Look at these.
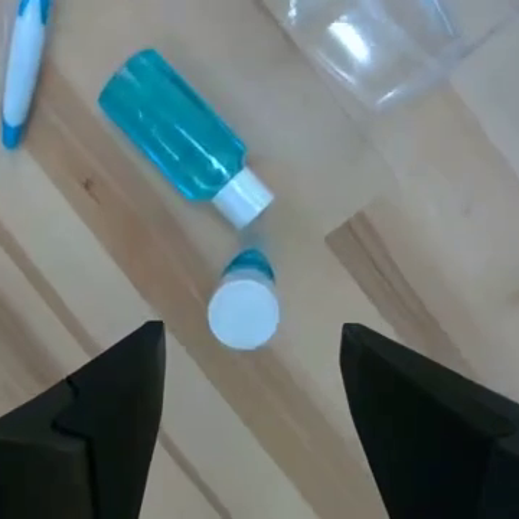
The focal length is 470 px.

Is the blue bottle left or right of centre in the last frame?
Left.
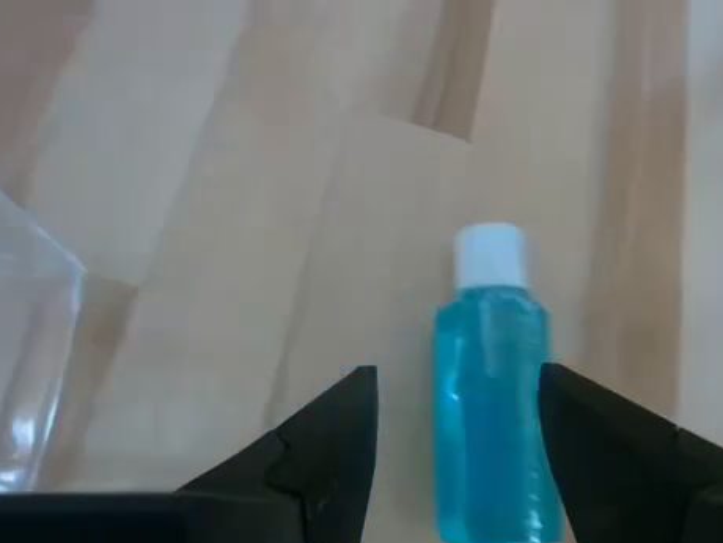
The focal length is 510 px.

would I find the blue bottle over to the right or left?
Right.
